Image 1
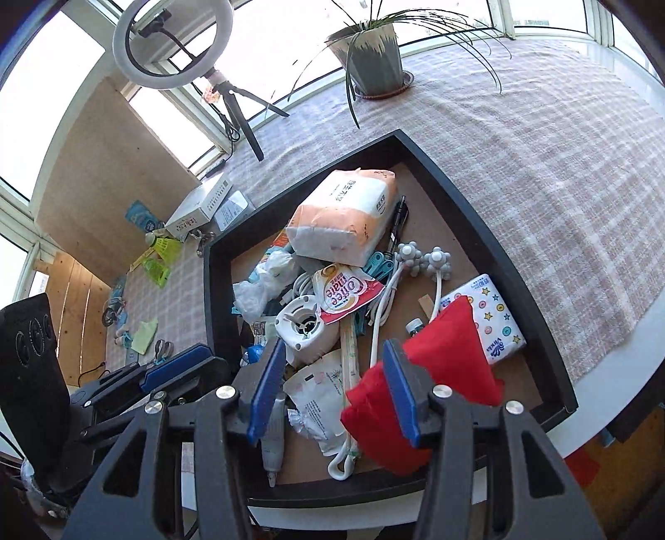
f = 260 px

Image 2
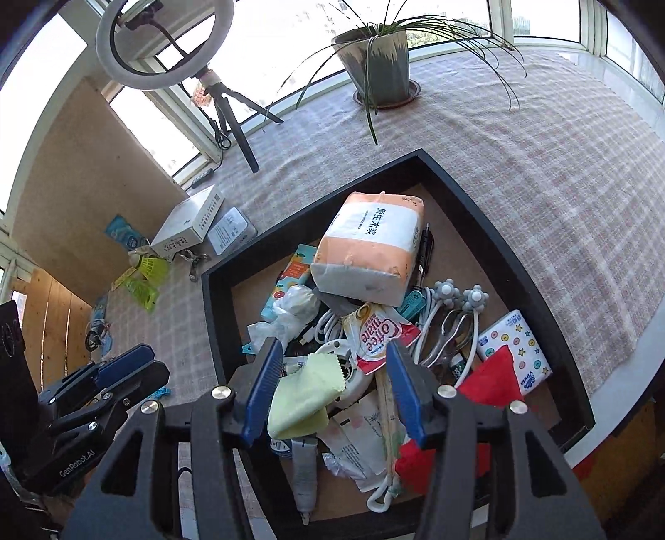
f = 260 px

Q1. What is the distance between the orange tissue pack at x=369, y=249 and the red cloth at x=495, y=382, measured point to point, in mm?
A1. I'd say 141 mm.

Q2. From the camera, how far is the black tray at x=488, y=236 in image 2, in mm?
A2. Looks like 200 mm.

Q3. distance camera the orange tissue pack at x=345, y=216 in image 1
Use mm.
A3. 218 mm from the camera.

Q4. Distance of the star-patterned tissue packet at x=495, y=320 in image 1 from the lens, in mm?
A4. Approximately 175 mm.

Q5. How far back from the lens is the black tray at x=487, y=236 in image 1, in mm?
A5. The depth is 185 mm.

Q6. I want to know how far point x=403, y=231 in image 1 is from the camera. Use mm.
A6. Close to 271 mm.

